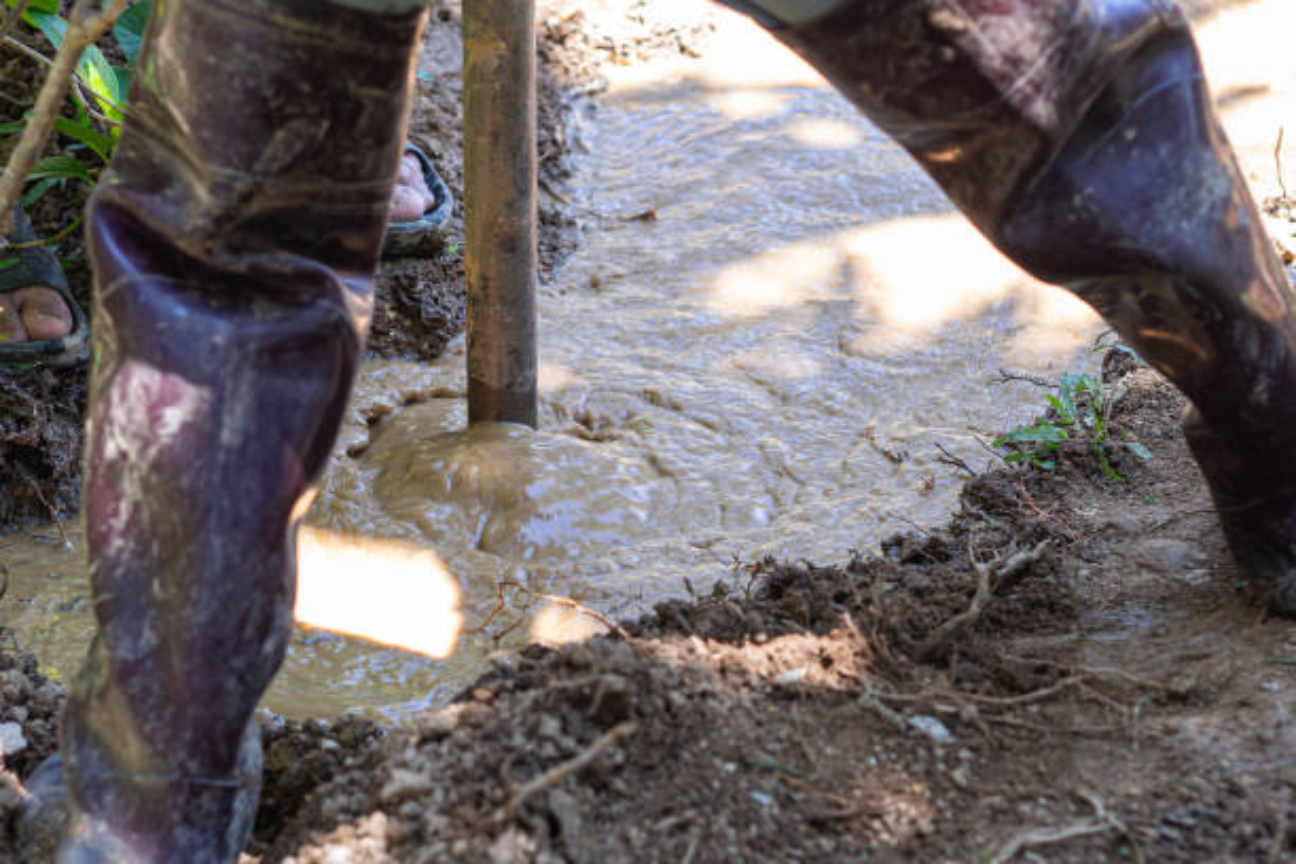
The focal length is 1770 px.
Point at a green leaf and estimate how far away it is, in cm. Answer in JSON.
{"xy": [87, 66], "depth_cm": 152.9}
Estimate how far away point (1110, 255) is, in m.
1.049
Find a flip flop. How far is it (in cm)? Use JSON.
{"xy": [426, 223], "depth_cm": 184.4}
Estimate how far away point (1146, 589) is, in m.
1.221
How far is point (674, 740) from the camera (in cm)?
103.6
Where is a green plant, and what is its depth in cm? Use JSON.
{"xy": [1070, 422], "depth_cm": 153.9}
